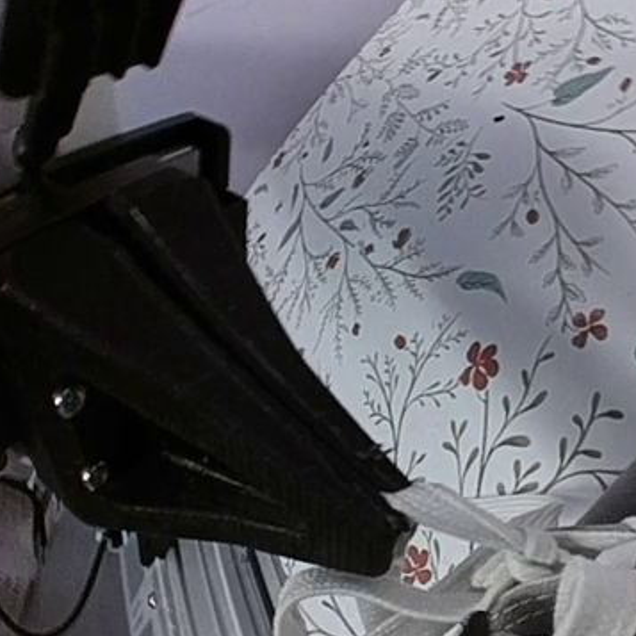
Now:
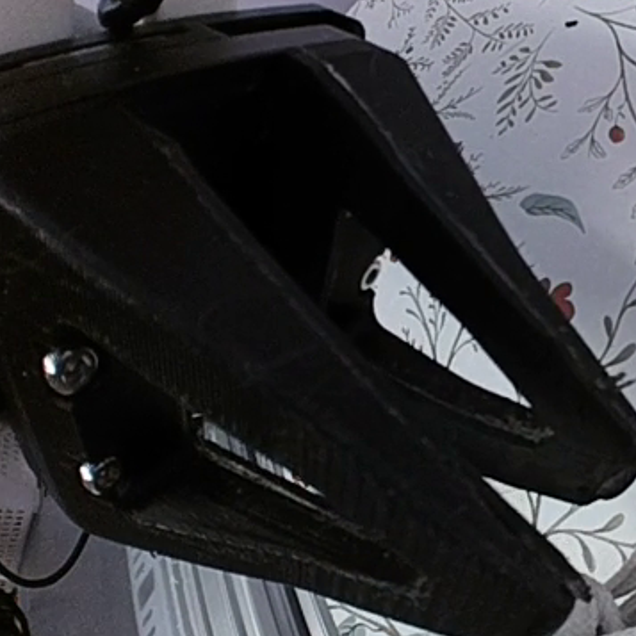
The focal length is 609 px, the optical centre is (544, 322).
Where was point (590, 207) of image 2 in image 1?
[511, 280]
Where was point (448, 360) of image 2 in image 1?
[400, 415]
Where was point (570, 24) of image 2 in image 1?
[498, 119]
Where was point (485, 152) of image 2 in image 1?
[428, 237]
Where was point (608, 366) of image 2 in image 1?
[525, 410]
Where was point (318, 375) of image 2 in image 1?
moved
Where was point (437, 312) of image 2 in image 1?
[391, 376]
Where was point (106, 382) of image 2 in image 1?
on the gripper
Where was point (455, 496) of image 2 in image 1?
moved
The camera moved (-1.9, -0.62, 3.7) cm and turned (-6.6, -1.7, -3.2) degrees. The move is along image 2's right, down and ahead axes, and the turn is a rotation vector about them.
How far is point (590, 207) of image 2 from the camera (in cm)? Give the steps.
Same point in image 1: (511, 280)
Lens distortion: small
Corrected for the turn = (511, 280) rotated by (6.6, 1.7, 3.2) degrees = (533, 207)
Parallax in x = 533 − 590 = -57 px
Pixels from centre = 533 − 544 = -11 px
Depth = (focal length × move right − pixels from centre × move ahead) ÷ parallax = (609 × (-1.9) − (-11) × 3.7) ÷ (-57) = (-1157.1 − (-40.7)) ÷ (-57) = -1116.4 ÷ (-57) = 19.6 cm
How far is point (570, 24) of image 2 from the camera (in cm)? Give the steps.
Same point in image 1: (498, 119)
Lens distortion: too large to triangulate
Depth ≈ 23.7 cm
